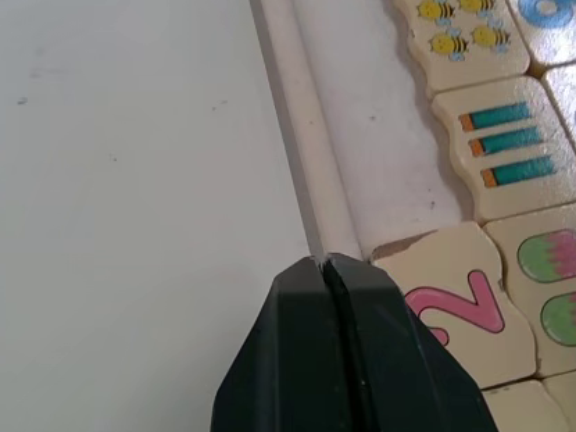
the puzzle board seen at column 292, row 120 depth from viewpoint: 14 centimetres
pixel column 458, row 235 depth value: 13 centimetres
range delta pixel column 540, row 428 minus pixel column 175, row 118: -3 centimetres
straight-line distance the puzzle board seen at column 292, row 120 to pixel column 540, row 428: 9 centimetres
